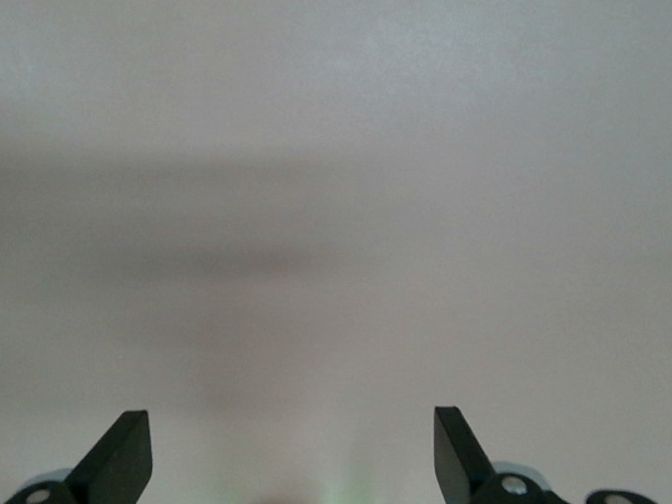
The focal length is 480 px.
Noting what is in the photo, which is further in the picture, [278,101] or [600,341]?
[600,341]

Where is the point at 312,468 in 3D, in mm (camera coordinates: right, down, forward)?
(-32, 292, 655)

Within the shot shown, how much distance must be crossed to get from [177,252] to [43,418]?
1.023 feet

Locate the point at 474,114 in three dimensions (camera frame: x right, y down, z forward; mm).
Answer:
(146, -146, 510)

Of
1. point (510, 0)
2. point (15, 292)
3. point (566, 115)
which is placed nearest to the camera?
point (510, 0)

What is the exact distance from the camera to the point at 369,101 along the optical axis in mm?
507

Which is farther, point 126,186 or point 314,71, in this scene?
point 126,186

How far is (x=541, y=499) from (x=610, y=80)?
518 mm

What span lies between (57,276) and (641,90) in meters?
0.686

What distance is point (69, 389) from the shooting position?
0.620 metres

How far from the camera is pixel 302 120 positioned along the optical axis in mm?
513

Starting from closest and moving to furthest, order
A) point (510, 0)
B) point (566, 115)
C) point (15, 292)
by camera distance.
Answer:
1. point (510, 0)
2. point (566, 115)
3. point (15, 292)

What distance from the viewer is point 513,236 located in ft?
1.809

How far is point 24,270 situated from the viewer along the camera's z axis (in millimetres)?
569

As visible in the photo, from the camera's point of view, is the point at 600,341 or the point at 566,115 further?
the point at 600,341

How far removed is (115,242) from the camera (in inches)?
21.94

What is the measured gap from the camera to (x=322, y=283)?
1.874 feet

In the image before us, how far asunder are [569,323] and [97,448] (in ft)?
1.884

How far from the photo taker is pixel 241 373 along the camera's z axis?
61.0 centimetres

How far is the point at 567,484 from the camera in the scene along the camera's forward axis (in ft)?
2.158

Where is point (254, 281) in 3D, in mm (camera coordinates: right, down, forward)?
(-96, 35, 571)

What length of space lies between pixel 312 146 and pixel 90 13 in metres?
0.265

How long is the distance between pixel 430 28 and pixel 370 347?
1.200ft
